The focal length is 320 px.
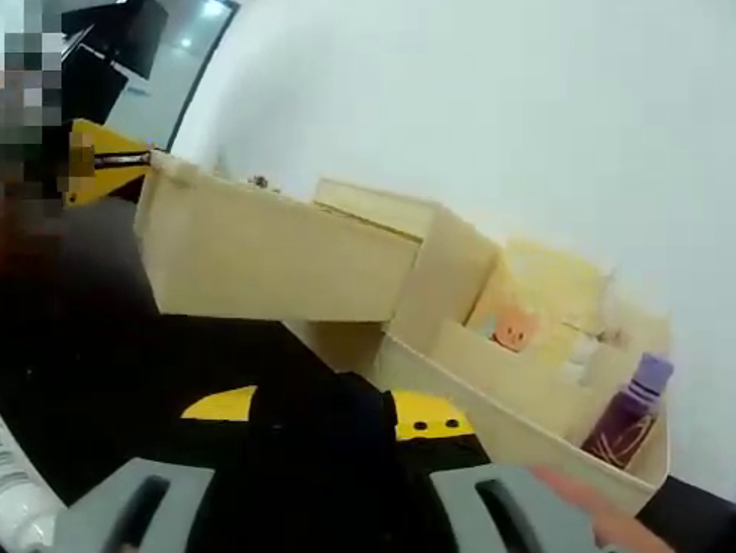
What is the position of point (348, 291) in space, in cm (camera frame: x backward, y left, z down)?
(-17.4, 1.1, 0.8)

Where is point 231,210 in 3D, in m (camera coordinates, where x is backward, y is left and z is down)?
(-0.109, 0.051, -0.024)

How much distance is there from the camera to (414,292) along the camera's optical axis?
21.8 cm

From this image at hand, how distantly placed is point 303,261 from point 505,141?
369mm

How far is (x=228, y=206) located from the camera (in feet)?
0.35

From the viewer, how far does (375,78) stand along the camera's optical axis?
56.4cm

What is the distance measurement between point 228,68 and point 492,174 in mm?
1658

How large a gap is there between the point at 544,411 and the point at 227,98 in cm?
158.6

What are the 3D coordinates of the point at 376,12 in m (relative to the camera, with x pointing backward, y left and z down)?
(-0.593, -0.047, -0.653)

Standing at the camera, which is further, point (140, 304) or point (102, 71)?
point (102, 71)

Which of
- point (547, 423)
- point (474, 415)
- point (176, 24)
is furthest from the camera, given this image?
point (176, 24)

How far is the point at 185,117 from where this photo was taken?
6.063 feet

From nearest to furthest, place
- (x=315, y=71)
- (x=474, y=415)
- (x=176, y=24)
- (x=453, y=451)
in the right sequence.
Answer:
(x=453, y=451)
(x=474, y=415)
(x=315, y=71)
(x=176, y=24)

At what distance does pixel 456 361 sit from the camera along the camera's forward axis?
243mm

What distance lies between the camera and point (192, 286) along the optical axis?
4.34 inches

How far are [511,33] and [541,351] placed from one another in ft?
1.57

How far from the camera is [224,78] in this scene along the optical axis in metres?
1.34

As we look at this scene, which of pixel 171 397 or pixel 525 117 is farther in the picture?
pixel 525 117

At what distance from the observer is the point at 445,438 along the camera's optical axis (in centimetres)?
8.1

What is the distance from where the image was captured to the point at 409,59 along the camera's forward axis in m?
0.51

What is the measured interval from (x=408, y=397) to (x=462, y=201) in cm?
36.6

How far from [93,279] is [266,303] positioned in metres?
0.19

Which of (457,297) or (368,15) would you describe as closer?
(457,297)
